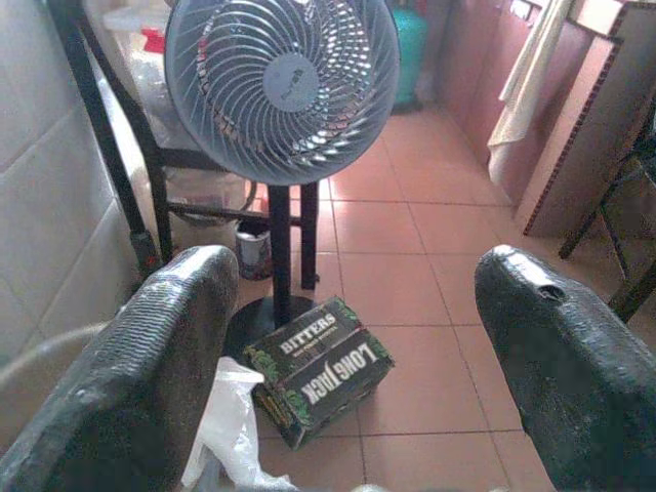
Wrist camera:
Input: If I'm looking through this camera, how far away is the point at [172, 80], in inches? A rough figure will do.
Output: about 16 inches
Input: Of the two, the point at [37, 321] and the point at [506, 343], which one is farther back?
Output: the point at [37, 321]
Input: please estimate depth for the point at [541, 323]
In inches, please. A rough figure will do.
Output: about 3 inches
